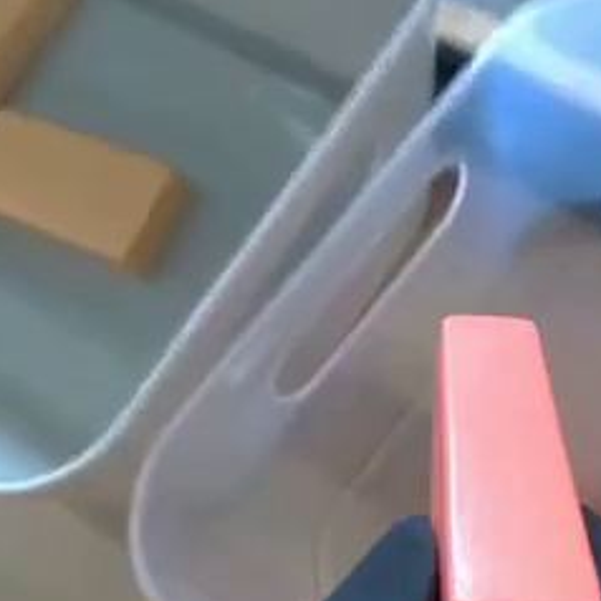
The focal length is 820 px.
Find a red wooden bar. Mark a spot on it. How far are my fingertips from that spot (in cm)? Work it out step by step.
Where the fingertips would meet: at (487, 546), depth ≈ 10.9 cm
Red wooden bar: at (506, 544), depth ≈ 8.3 cm
Forward = object depth - fingertip depth = 8.3 - 10.9 = -2.6 cm
Right of the fingertips ≈ -0.1 cm
Down from the fingertips ≈ -0.5 cm
Distance = √(forward² + right² + down²) = √((-2.6)² + (-0.1)² + (-0.5)²) = 2.6 cm
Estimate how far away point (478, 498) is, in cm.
9.0
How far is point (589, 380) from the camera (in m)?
0.206
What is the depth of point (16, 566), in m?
0.212
